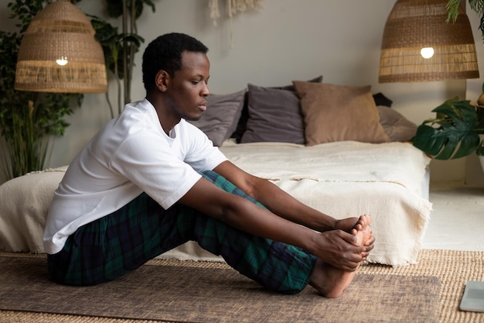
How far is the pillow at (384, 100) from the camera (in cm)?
485.2
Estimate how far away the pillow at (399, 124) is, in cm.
457.8
